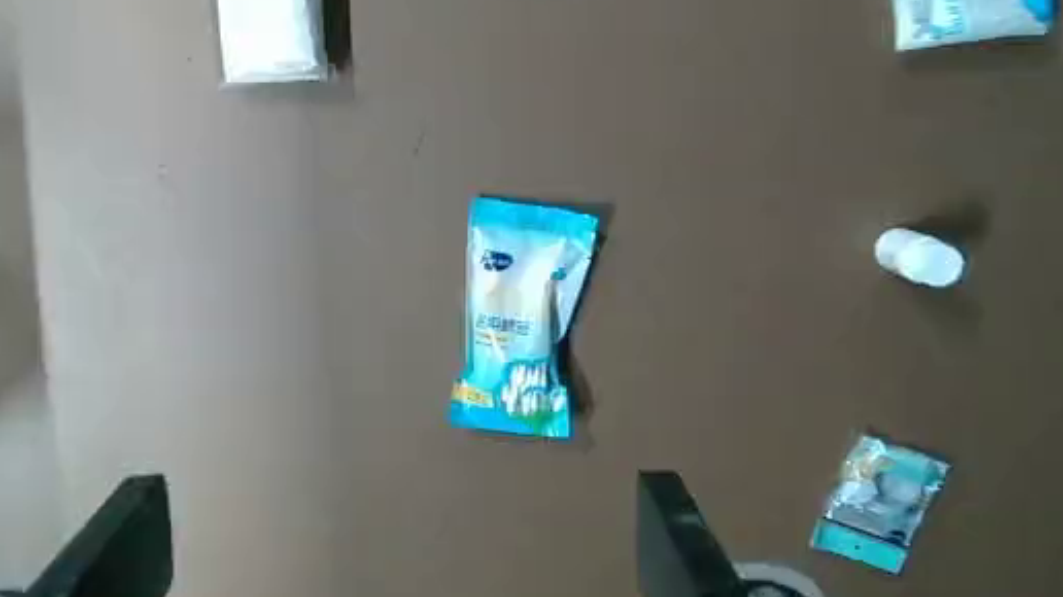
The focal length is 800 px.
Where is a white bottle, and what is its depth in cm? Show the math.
Pixel: (911, 254)
Edge pixels: (881, 239), (958, 277)
Apparent span = √((958 − 881)² + (277 − 239)²) = 86 px
Actual span ≈ 5.9 cm
Distance from the camera = focal length × actual span / apparent span = 800 × 5.9 / 86 = 54.9 cm
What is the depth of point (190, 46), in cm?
58.4
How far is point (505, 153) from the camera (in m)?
0.589
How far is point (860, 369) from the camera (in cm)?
60.5
